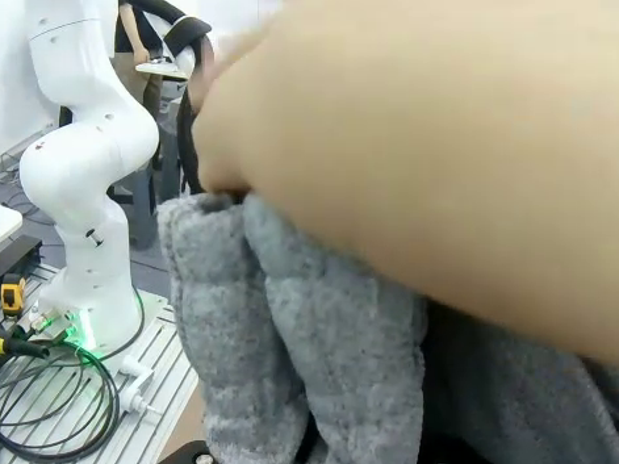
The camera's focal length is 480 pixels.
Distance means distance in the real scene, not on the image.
As the crow flies, point <128, 196> to point <59, 337> is 162.6 centimeters.
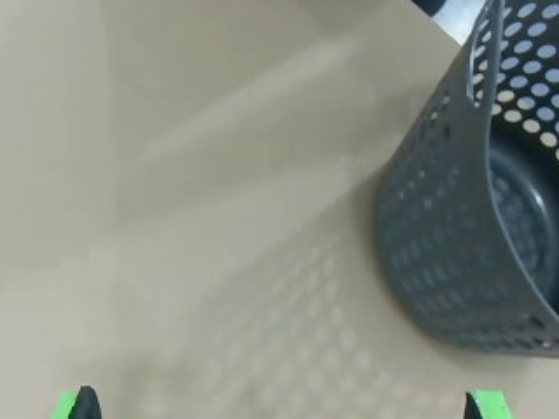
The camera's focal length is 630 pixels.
As the crow flies, point <467, 67> to point <42, 334> is 32.2 centimeters.
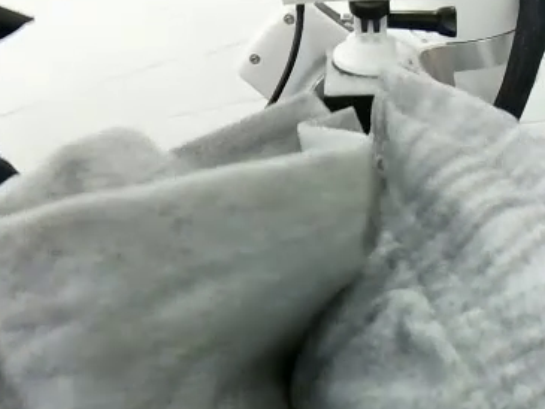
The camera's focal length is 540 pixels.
As the crow flies, point <73, 129> to point <97, 81> is 20.6 centimeters.
